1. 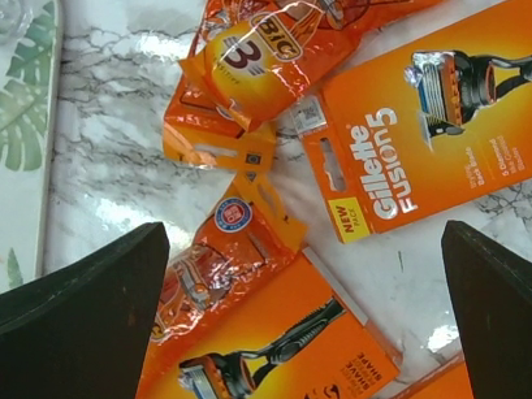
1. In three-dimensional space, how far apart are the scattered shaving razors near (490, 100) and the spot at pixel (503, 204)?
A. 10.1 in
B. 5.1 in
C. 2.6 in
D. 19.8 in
C. 2.6 in
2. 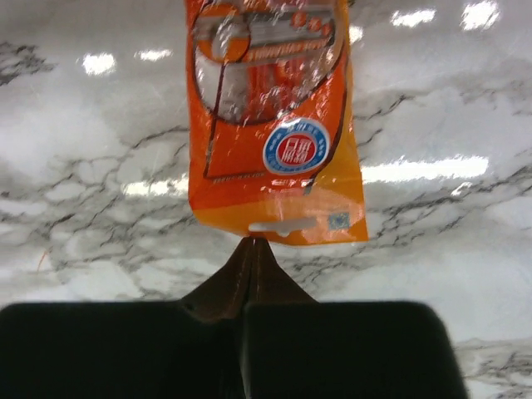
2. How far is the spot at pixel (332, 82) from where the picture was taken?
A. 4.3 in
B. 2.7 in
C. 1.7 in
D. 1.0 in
A. 4.3 in
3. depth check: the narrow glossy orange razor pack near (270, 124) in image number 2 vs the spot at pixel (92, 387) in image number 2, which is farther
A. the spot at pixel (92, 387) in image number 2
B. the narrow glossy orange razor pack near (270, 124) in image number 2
B. the narrow glossy orange razor pack near (270, 124) in image number 2
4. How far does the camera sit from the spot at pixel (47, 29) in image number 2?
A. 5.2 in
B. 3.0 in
A. 5.2 in
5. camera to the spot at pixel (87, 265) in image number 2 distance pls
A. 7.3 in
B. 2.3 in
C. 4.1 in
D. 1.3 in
A. 7.3 in
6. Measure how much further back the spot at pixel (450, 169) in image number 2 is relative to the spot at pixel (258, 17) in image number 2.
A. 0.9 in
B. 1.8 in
B. 1.8 in
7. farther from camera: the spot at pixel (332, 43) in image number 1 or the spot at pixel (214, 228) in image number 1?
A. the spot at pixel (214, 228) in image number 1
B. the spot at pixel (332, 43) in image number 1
A. the spot at pixel (214, 228) in image number 1
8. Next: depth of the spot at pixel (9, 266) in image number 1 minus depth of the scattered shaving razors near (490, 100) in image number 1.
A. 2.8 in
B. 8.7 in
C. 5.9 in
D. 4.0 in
C. 5.9 in
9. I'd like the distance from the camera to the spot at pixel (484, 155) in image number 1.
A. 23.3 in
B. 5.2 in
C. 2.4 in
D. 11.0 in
D. 11.0 in
